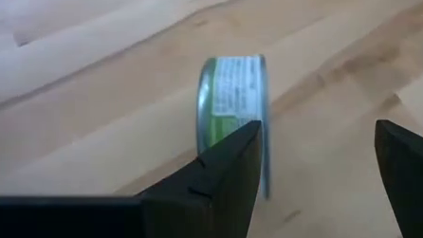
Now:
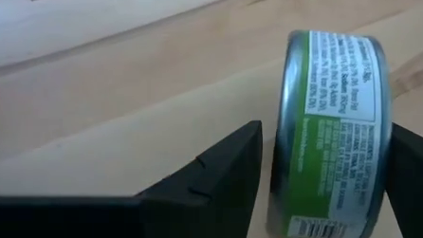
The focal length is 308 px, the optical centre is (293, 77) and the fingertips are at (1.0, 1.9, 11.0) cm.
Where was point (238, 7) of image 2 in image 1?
[183, 32]
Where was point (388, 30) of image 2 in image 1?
[310, 36]
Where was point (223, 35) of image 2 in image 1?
[172, 57]
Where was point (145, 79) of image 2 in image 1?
[114, 99]
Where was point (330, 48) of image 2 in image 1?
[229, 70]
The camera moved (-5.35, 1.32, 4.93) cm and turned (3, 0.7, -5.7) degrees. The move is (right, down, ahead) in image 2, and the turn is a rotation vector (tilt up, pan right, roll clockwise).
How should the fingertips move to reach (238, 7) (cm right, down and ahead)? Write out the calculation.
Match in image 1: (183, 32)
Lens distortion: small
With the camera's turn undone = (183, 32) rotated by (-3, -0.7, 5.7) degrees = (184, 37)
Parallax in x = 184 − 238 = -54 px
Pixels from centre = 184 − 293 = -109 px
Depth = (focal length × move right − pixels from centre × move ahead) / parallax = (308 × (-5.35) − (-109) × 4.93) / (-54) = (-1647.8 − (-537.37)) / (-54) = -1110.43 / (-54) = 20.6 cm
Right of the camera = (x − centre x) × depth / focal length = (238 − 293) × 20.6 / 308 = -3.7 cm
Down from the camera = (y − centre y) × depth / focal length = (7 − 77) × 20.6 / 308 = -4.7 cm
Offset = (right, down, depth) − fingertips = (-3.7, -4.7, 20.6) − (1.0, 1.9, 11.0) = (-4.7, -6.6, 9.6) cm
If I closed now, would that point be between the fingertips? no
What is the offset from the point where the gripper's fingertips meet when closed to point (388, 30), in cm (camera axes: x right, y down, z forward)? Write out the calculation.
Match in image 1: (310, 36)
Lens distortion: small
With the camera's turn undone = (310, 36) rotated by (-3, -0.7, 5.7) degrees = (309, 54)
Parallax in x = 309 − 388 = -79 px
Pixels from centre = 309 − 293 = 16 px
Depth = (focal length × move right − pixels from centre × move ahead) / parallax = (308 × (-5.35) − 16 × 4.93) / (-79) = (-1647.8 − 78.88) / (-79) = -1726.68 / (-79) = 21.9 cm
Right of the camera = (x − centre x) × depth / focal length = (388 − 293) × 21.9 / 308 = 6.8 cm
Down from the camera = (y − centre y) × depth / focal length = (30 − 77) × 21.9 / 308 = -3.3 cm
Offset = (right, down, depth) − fingertips = (6.8, -3.3, 21.9) − (1.0, 1.9, 11.0) = (5.8, -5.2, 10.9) cm
If I closed now, would that point be between the fingertips? no
